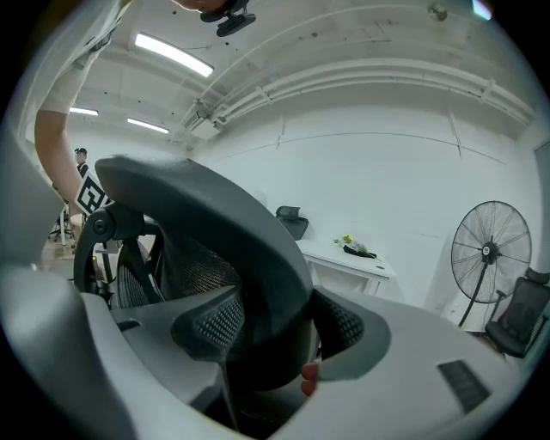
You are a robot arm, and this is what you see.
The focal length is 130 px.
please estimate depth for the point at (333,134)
1.54 meters

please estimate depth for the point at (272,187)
2.04 meters

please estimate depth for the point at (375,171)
1.24 meters

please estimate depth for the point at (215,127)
2.73 meters

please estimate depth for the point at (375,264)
0.91 meters

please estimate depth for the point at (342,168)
1.46 meters

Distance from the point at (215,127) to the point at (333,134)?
2.88 meters

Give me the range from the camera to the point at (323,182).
1.60 meters

